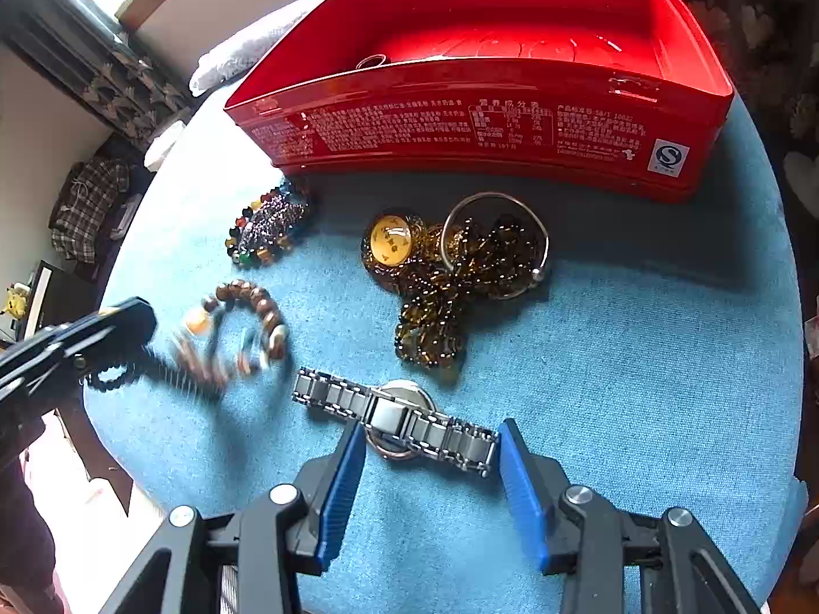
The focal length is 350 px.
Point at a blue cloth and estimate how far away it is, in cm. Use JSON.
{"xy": [651, 368], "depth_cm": 11.6}
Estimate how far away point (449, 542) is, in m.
0.119
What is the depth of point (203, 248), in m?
0.211
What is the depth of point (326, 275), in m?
0.168
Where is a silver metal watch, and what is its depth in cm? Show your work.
Position in the image: (405, 426)
Edge pixels: (387, 458), (402, 380)
Size in the image = sqrt((402 - 387)**2 + (458 - 380)**2) = 79 px
Physical size ~ 3.1 cm
Depth = focal length * physical size / size in the image = 350 * 3.1 / 79 = 13.7 cm
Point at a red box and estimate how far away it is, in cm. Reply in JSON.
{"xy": [580, 73], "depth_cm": 8.5}
